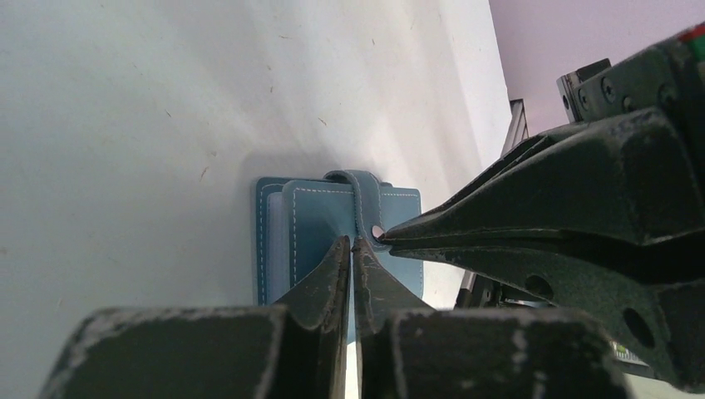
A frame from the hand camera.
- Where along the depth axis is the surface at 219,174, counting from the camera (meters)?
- That's 0.13 metres.
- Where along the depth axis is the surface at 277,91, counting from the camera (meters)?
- That's 0.15 metres.
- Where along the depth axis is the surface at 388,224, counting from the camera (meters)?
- That's 0.18 metres.
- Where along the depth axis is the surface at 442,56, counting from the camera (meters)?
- That's 0.31 metres.
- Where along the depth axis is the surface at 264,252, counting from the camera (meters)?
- That's 0.14 metres.
